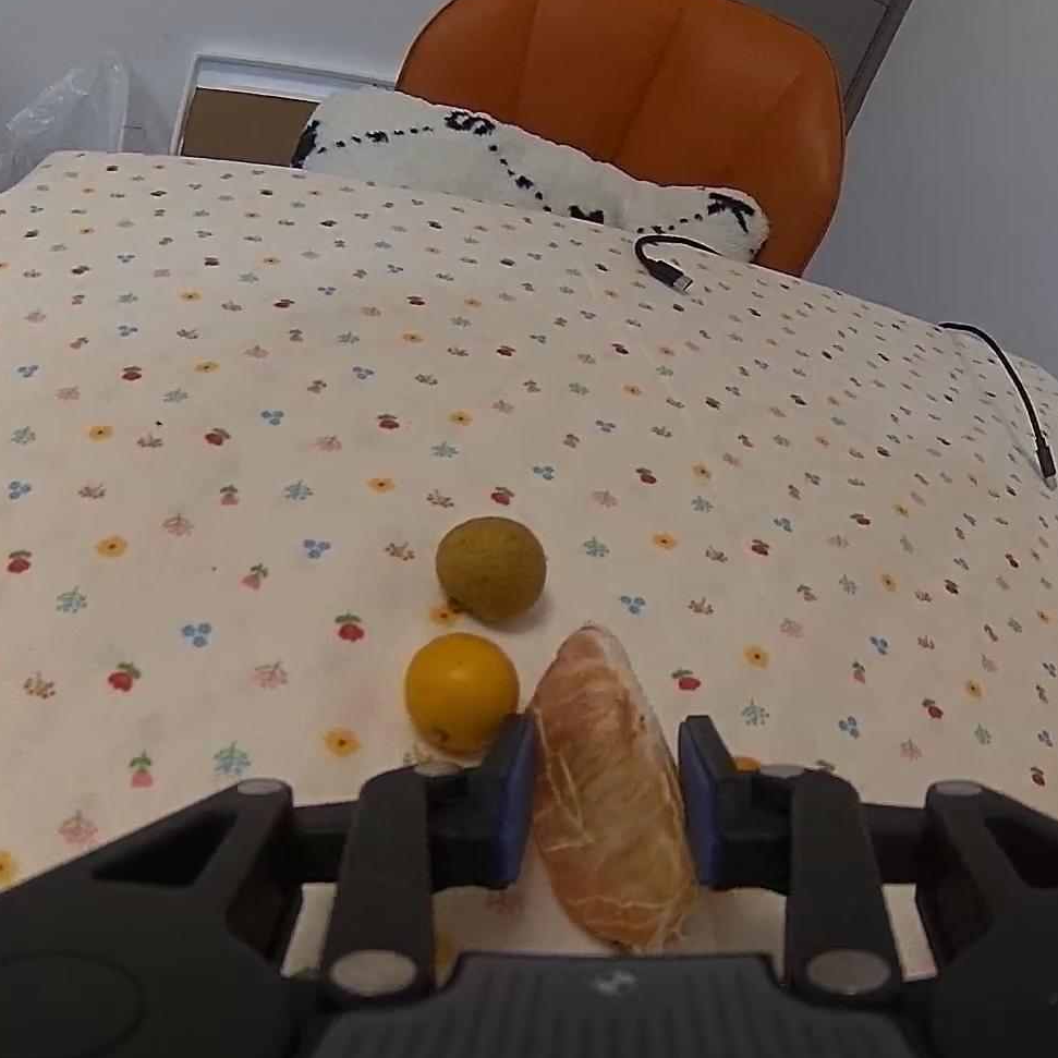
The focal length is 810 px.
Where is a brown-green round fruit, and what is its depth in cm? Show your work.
Location: (490, 566)
Endpoints: (447, 534), (536, 599)
Span in the image = sqrt((536 - 447)**2 + (599 - 534)**2) = 110 px
Actual span ~ 2.8 cm
Distance from the camera = focal length * actual span / span in the image = 810 * 2.8 / 110 = 20.6 cm
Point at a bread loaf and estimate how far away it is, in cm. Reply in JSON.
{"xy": [606, 822], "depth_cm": 14.4}
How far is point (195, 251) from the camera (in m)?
0.290
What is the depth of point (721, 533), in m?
0.271
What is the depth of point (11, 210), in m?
0.267
